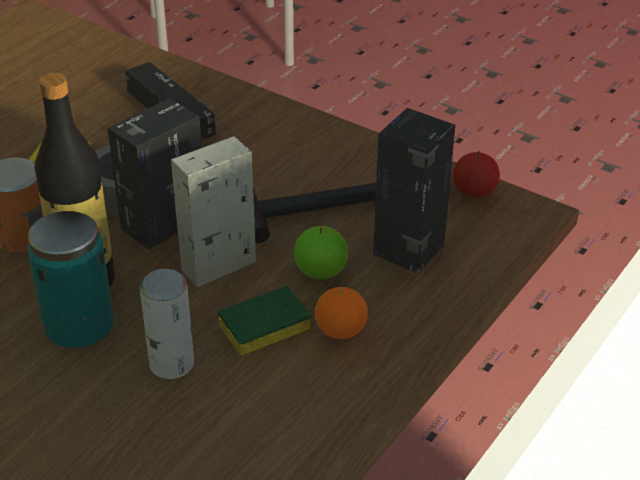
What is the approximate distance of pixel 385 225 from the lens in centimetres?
150.9

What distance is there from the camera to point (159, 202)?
1531 millimetres

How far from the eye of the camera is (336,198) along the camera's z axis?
5.303 feet

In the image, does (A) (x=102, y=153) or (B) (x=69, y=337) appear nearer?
(B) (x=69, y=337)

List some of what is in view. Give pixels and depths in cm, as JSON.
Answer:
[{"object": "sponge", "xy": [264, 320], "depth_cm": 141.8}, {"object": "jar", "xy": [70, 278], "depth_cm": 133.9}]

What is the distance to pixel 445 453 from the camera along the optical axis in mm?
2386

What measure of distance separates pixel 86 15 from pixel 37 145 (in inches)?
85.60

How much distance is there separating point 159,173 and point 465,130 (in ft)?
6.276

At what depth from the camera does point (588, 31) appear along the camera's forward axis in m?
3.742

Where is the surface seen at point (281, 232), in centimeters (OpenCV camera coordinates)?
(-5.3, -1.0, 159.0)

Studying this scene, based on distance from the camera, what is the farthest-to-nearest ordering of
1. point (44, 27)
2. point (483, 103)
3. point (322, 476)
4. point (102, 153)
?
point (483, 103)
point (44, 27)
point (102, 153)
point (322, 476)

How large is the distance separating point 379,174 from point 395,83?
2070 millimetres

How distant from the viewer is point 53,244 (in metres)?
1.329

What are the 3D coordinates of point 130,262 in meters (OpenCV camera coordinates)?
(-0.251, 0.030, 1.540)

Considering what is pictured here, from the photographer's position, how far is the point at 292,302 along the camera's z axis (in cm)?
144.4

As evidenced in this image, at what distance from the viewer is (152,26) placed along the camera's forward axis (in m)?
3.757

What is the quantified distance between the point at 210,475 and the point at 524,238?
57.0cm

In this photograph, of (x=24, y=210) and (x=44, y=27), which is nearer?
(x=24, y=210)
